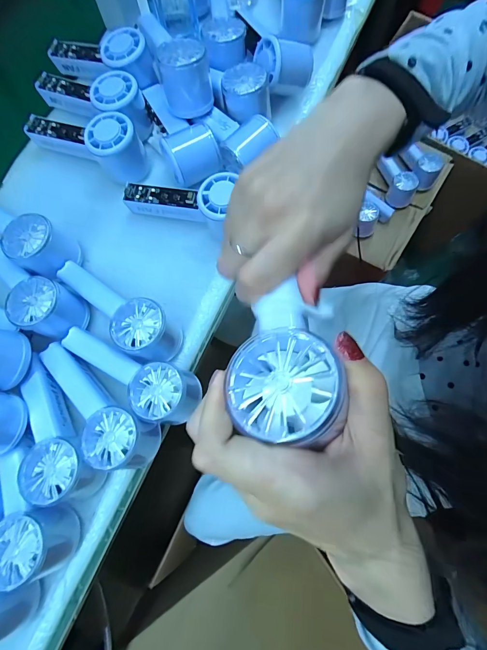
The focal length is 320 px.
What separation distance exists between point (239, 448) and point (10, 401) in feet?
0.931

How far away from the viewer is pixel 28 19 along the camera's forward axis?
1.977 feet

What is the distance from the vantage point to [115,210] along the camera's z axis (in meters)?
0.403

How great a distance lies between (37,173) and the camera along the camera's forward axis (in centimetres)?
41.5

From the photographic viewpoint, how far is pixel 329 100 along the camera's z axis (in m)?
0.191

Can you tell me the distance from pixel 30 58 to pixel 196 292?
671mm

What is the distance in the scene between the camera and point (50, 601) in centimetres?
30.6

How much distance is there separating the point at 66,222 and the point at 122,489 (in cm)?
31.6

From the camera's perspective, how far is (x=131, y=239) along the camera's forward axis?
398 millimetres

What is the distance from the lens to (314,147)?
186 millimetres

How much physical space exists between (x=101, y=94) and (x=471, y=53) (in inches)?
14.43

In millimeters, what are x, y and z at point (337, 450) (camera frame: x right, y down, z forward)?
(42, 56, 144)

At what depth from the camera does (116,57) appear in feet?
1.264

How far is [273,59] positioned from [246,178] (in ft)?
0.981

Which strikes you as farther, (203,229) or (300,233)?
(203,229)

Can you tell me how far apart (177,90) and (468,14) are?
0.965 feet

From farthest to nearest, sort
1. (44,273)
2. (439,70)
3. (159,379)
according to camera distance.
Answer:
1. (44,273)
2. (159,379)
3. (439,70)

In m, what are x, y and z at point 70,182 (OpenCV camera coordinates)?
(-0.217, -0.179, 0.401)

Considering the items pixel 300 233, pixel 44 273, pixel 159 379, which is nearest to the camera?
pixel 300 233

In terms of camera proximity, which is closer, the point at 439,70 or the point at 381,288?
the point at 439,70

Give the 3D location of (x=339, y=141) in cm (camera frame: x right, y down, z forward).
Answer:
(5.7, -10.8, 18.9)

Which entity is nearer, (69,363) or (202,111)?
(69,363)

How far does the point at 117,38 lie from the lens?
39.3 cm
